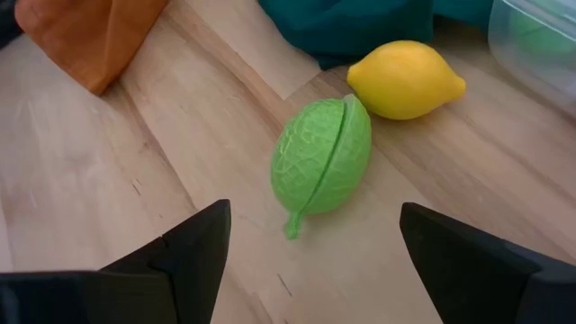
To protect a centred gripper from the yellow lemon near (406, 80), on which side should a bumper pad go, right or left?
right
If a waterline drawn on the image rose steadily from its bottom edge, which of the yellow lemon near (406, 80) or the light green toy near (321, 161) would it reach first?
the light green toy
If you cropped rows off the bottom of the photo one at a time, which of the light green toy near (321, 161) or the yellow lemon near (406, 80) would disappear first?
the light green toy
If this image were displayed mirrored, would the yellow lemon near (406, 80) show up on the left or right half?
left
